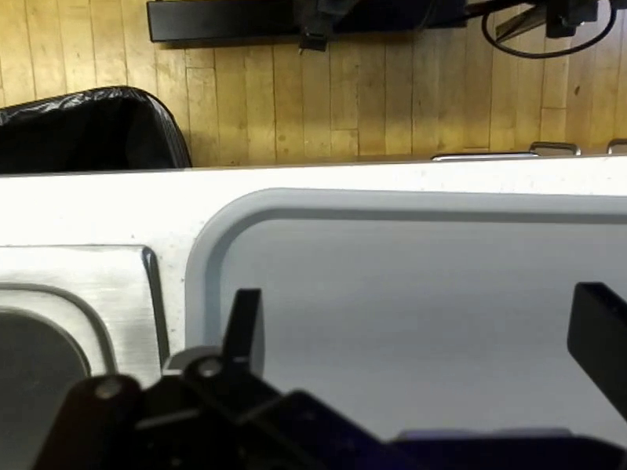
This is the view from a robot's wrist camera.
Compute the depth of the surface at (304, 219) in camera coordinates. Report lengths in cm. 35.6 centimetres.
Is the surface at (524, 128) nearer the camera than the tray at (419, 326), or is it the reverse? The tray at (419, 326).
Can you measure the tray at (419, 326) to the surface at (524, 399)? Report lengths in cm. 9.5 centimetres.
Where along the depth axis is the surface at (475, 167), counting from the camera? Report lengths in cm. 36.2 centimetres.
Which one is closer to the lens, the surface at (560, 183) or the surface at (373, 96), in this image? The surface at (560, 183).
the camera and the surface at (395, 231) more than 70 centimetres apart? Nope.
